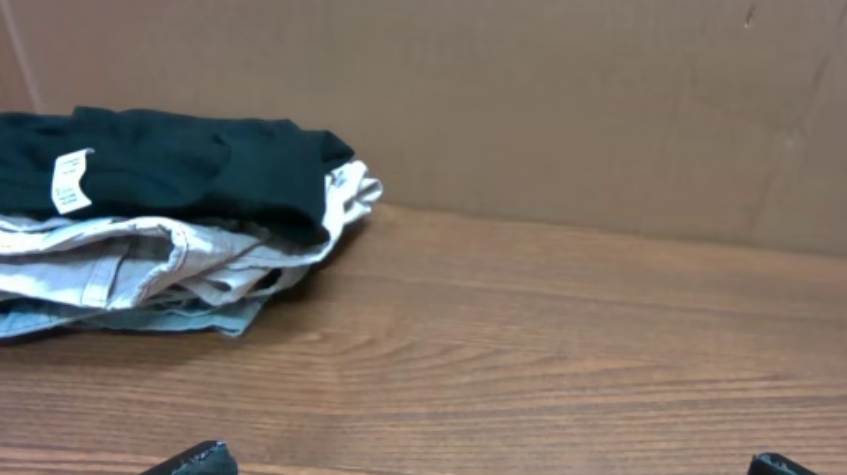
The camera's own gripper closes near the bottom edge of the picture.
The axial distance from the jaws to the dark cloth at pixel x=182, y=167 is 23.1 cm.
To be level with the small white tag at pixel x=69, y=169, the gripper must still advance 22.9 cm.
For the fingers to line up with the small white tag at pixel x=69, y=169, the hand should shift 24.3 cm left.
